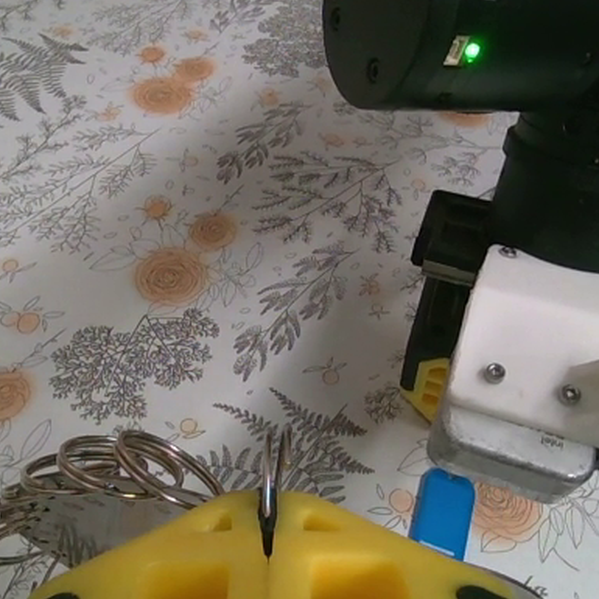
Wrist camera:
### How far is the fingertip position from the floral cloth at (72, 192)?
Approx. 0.318 m

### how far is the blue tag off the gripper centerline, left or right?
Right 0.079 m

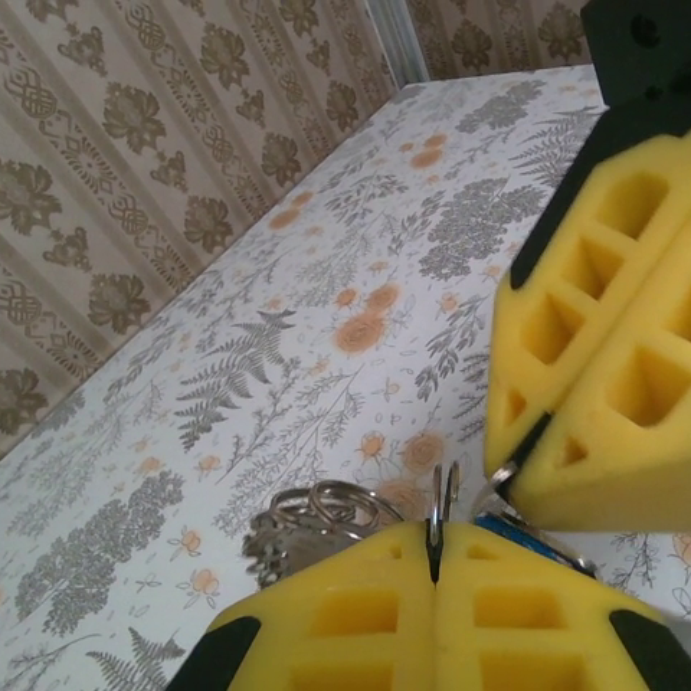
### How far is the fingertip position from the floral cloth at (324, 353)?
Approx. 0.378 m

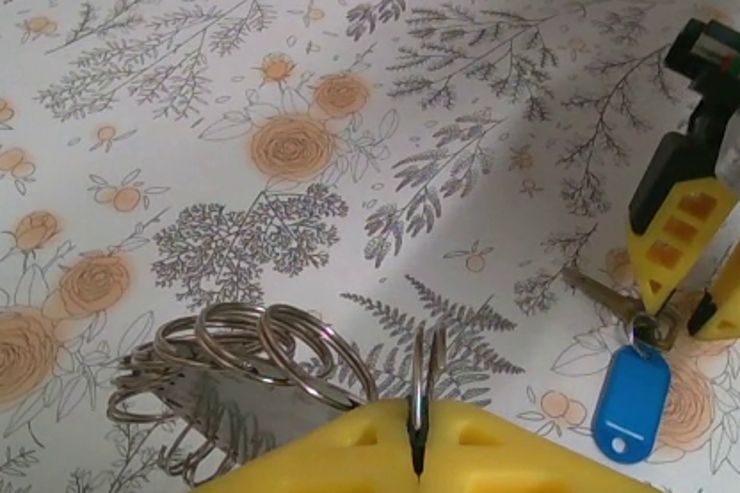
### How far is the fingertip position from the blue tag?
Approx. 0.196 m

